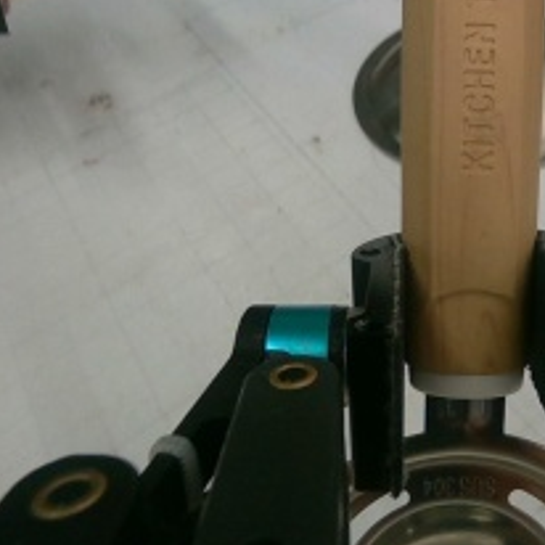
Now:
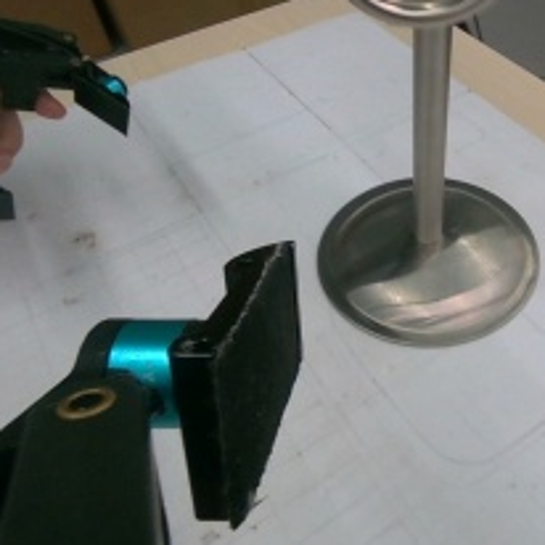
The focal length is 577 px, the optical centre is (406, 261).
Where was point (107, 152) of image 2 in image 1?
[118, 13]
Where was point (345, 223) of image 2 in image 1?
[380, 63]
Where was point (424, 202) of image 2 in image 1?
hidden
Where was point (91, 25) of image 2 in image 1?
out of view
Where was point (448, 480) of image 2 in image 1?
hidden
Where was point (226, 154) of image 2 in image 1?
[244, 5]
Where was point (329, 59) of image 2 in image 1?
out of view
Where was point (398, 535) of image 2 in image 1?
hidden
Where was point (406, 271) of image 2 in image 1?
hidden
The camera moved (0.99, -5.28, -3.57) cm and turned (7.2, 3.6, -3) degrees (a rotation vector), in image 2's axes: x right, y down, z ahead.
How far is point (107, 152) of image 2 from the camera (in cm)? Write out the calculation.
In image 1: (118, 13)
Lens distortion: small
With the camera's turn undone = (118, 13) rotated by (-7.2, -3.6, 3) degrees = (98, 73)
Parallax in y = 73 − 152 = -79 px
Pixels from centre = 73 − 261 = -188 px
Depth = (focal length × move down − pixels from centre × move ahead) / parallax = (577 × (-5.28) − (-188) × (-3.57)) / (-79) = (-3046.56 − 671.16) / (-79) = -3717.72 / (-79) = 47.1 cm
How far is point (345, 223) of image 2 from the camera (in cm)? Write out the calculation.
In image 1: (380, 63)
Lens distortion: small
With the camera's turn undone = (380, 63) rotated by (-7.2, -3.6, 3) degrees = (353, 138)
Parallax in y = 138 − 223 = -85 px
Pixels from centre = 138 − 261 = -123 px
Depth = (focal length × move down − pixels from centre × move ahead) / parallax = (577 × (-5.28) − (-123) × (-3.57)) / (-85) = (-3046.56 − 439.11) / (-85) = -3485.67 / (-85) = 41.0 cm
